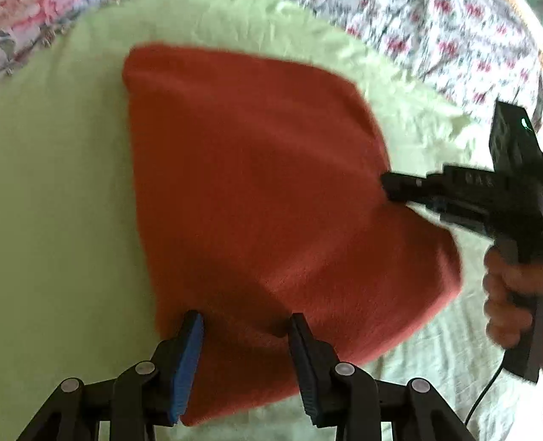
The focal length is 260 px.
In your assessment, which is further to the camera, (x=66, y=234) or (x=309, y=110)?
(x=309, y=110)

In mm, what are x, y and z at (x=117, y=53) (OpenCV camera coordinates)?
(-172, -205, 223)

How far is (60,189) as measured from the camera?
143 millimetres

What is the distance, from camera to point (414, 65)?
16.24 inches

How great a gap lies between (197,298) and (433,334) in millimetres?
231

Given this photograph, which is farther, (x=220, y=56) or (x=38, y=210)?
(x=220, y=56)

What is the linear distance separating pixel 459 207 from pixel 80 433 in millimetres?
233

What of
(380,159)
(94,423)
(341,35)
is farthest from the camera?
(341,35)

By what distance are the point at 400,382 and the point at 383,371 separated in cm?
2.9

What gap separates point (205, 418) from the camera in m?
0.11

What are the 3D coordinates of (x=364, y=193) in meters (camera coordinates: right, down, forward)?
(0.070, -0.022, 0.188)

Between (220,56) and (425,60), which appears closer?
(220,56)

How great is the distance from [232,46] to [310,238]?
0.27m

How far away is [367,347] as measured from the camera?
0.14 m

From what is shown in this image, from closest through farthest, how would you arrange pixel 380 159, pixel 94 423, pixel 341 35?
pixel 94 423, pixel 380 159, pixel 341 35

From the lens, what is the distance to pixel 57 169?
0.15 meters

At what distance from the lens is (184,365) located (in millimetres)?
78

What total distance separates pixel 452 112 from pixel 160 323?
640 millimetres

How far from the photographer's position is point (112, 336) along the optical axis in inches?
4.63

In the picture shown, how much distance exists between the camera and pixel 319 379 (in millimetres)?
73

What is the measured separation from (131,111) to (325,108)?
0.541 feet

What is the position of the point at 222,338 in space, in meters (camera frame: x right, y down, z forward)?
(-0.024, 0.060, 0.122)

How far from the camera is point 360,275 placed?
156mm
